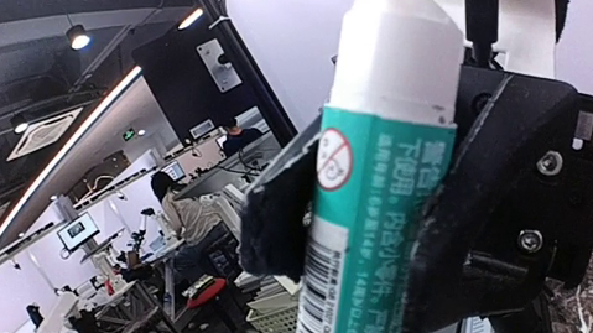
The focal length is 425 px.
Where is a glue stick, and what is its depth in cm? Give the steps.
Position in the image: (358, 260)
Opposite edges: (313, 205), (418, 222)
Size in the image = √((418 − 313)² + (222 − 205)²) = 106 px
Actual size ≈ 1.8 cm
Depth = focal length × actual size / size in the image = 425 × 1.8 / 106 = 7.2 cm
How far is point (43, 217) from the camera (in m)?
2.815
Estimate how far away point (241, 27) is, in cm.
68.7
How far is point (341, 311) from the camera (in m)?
0.071
